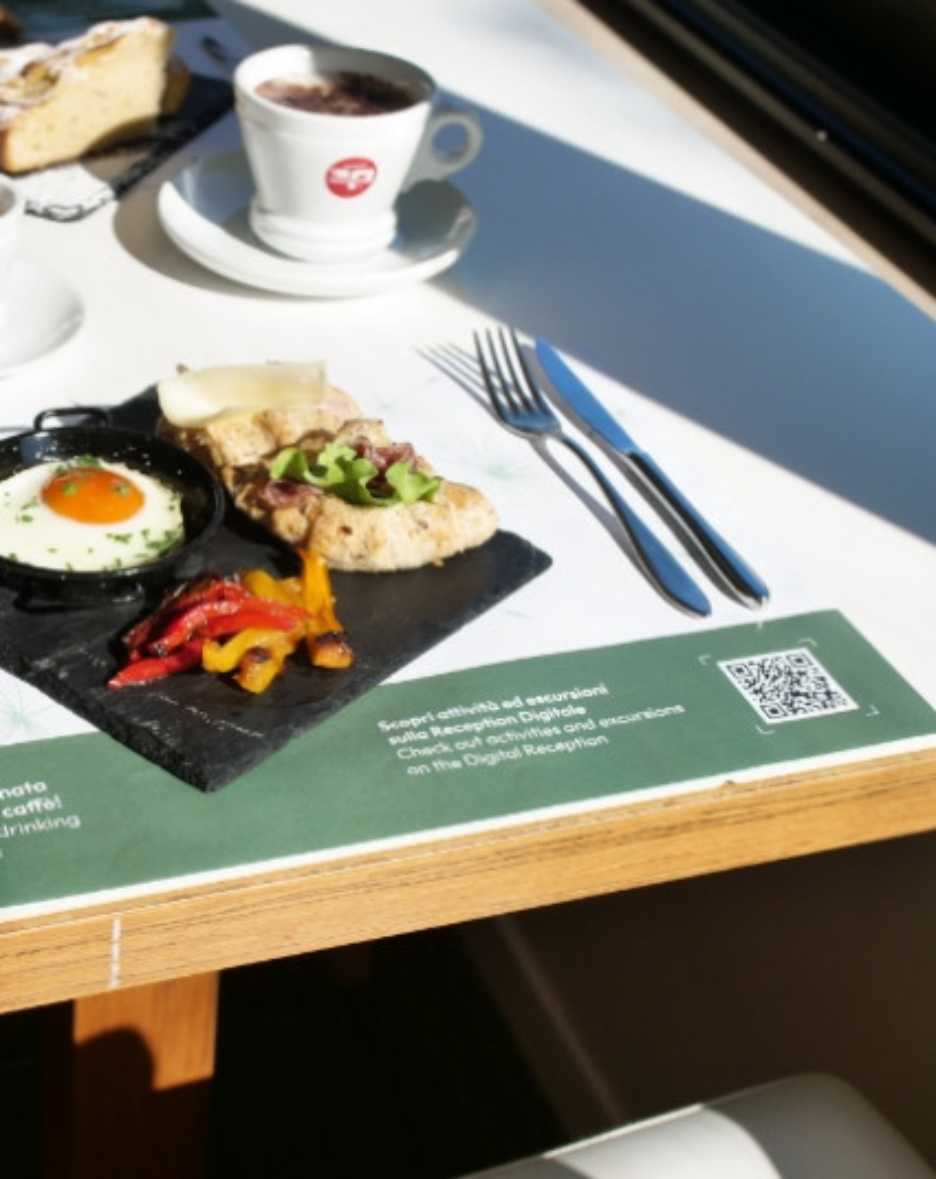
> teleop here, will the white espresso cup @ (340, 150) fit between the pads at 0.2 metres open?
Yep
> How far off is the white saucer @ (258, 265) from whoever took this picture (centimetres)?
About 121.4 centimetres
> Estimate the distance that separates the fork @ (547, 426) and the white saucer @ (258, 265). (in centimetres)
About 17.8 centimetres
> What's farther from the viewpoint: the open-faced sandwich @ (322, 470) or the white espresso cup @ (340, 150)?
The white espresso cup
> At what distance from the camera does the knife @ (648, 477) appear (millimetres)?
About 1109 millimetres
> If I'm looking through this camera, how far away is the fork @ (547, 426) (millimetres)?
About 1127 millimetres
